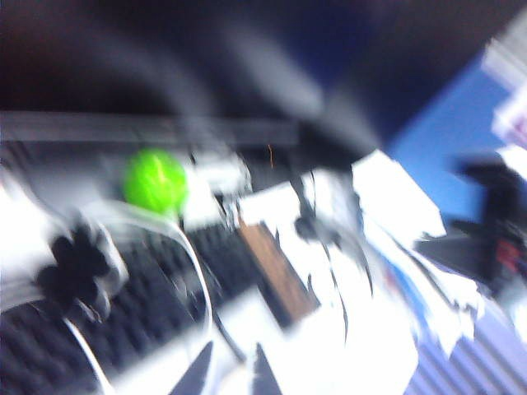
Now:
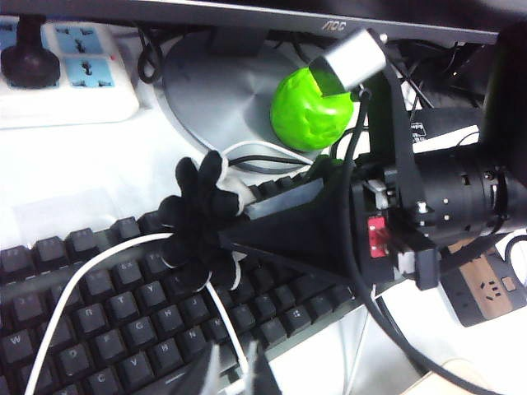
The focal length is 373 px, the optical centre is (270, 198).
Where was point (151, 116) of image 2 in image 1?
[11, 195]
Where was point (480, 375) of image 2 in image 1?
[285, 358]
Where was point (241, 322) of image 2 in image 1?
[99, 348]
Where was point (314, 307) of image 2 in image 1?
[157, 327]
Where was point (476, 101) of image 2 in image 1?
[290, 166]
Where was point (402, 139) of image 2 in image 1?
moved
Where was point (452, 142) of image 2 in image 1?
[272, 197]
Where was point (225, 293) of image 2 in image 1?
[84, 327]
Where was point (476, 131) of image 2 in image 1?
[290, 188]
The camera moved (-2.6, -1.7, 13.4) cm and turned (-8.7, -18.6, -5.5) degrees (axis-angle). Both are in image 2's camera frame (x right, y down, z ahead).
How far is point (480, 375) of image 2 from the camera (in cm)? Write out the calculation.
Same point in image 1: (285, 358)
Lens distortion: small
Without the rotation = (285, 358) rotated by (8.7, 18.6, 5.5) degrees = (395, 308)
Shift in x = 395 - 480 = -85 px
Pixels from centre = 395 - 270 = 125 px
Depth = (focal length * move right - pixels from centre * move ahead) / shift = (373 * (-2.6) - 125 * 13.4) / (-85) = (-969.8 - 1675) / (-85) = -2644.8 / (-85) = 31.1 cm
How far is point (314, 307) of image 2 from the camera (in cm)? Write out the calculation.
Same point in image 1: (157, 327)
Lens distortion: small
Without the rotation = (157, 327) rotated by (8.7, 18.6, 5.5) degrees = (275, 257)
Shift in y = 257 - 307 = -50 px
Pixels from centre = 257 - 198 = 59 px
Depth = (focal length * move down - pixels from centre * move ahead) / shift = (373 * (-1.7) - 59 * 13.4) / (-50) = (-634.1 - 790.6) / (-50) = -1424.7 / (-50) = 28.5 cm
